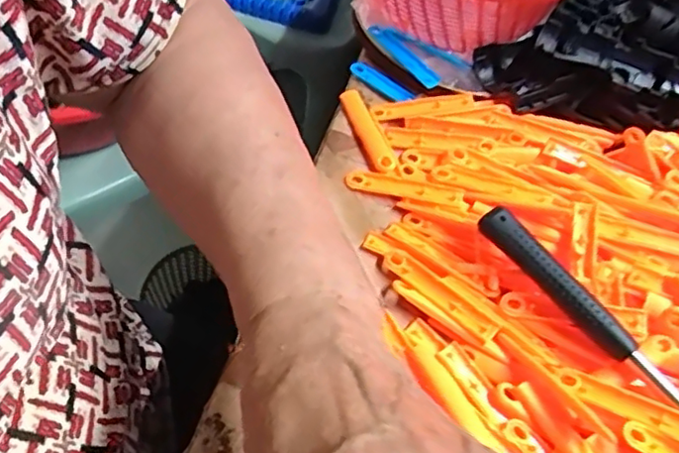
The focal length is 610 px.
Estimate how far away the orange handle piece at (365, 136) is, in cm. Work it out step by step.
Edges: (344, 91), (388, 171)
Real size ~ 6.5 cm
Size in the image = sqrt((388 - 344)**2 + (171 - 91)**2) = 91 px
Distance from the camera = focal length * real size / size in the image = 610 * 6.5 / 91 = 43.6 cm
